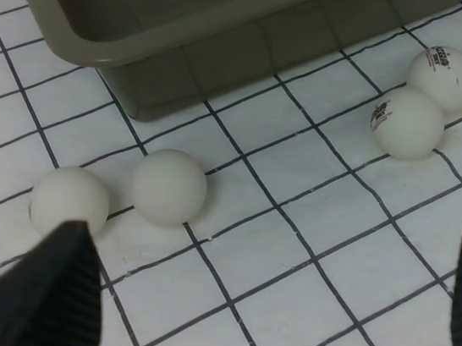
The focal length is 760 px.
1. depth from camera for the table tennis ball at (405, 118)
Roughly 40.6 centimetres.
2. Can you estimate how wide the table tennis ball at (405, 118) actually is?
Roughly 3.9 centimetres.
